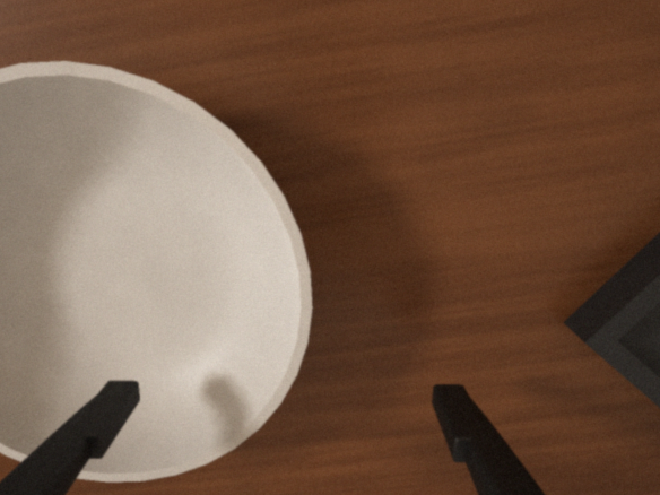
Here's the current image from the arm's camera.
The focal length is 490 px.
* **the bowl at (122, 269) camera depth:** 6.2 in
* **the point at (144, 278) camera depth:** 6.2 in
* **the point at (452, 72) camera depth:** 5.7 in
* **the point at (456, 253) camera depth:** 6.3 in
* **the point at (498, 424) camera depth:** 7.0 in
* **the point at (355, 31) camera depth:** 5.5 in
